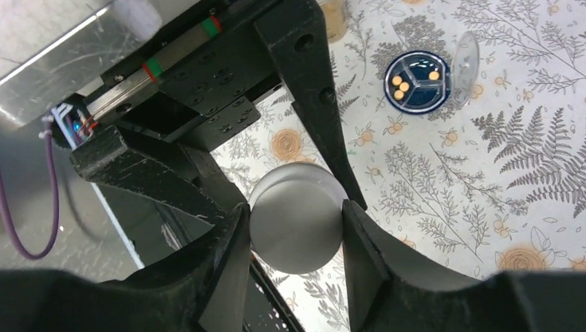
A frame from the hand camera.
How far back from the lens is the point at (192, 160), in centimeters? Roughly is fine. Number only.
17
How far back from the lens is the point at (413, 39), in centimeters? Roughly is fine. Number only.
40
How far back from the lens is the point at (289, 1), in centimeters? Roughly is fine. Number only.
11
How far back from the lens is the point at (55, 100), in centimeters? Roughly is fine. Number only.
7
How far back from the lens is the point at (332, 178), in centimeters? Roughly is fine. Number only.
15
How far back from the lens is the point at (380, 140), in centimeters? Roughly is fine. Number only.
40
